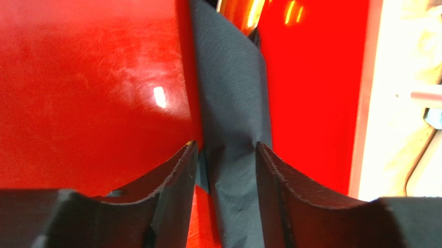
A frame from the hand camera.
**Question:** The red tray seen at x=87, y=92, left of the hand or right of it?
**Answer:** Left

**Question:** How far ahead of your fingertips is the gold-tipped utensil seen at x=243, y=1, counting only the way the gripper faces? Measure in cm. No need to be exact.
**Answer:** ~6 cm

